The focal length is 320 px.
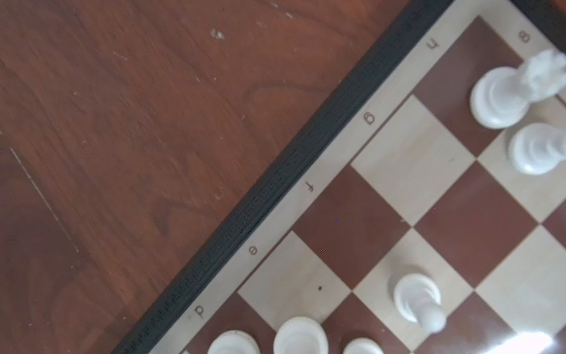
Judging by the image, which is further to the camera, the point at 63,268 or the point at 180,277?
the point at 63,268

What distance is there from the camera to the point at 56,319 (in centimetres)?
15.6

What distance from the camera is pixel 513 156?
0.11 m

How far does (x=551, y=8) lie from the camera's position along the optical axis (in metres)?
0.11

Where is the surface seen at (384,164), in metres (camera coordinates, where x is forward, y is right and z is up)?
(0.117, 0.038, 0.004)

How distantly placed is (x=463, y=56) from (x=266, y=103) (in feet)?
0.25

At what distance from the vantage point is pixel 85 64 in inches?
6.14

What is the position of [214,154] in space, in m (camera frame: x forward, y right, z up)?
(0.145, -0.029, 0.008)

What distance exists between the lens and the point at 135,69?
0.15 meters

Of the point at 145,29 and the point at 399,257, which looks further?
the point at 145,29

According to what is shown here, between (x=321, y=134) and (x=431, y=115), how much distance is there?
4.0 centimetres

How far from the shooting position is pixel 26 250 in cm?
15.9

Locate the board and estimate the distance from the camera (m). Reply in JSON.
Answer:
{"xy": [552, 262], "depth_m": 0.106}

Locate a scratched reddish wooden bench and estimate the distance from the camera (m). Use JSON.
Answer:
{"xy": [58, 114], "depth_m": 0.158}

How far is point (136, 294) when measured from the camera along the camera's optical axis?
0.491ft

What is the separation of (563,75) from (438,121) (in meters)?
0.04

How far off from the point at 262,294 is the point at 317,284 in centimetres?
2.2

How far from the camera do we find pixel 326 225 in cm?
12.0
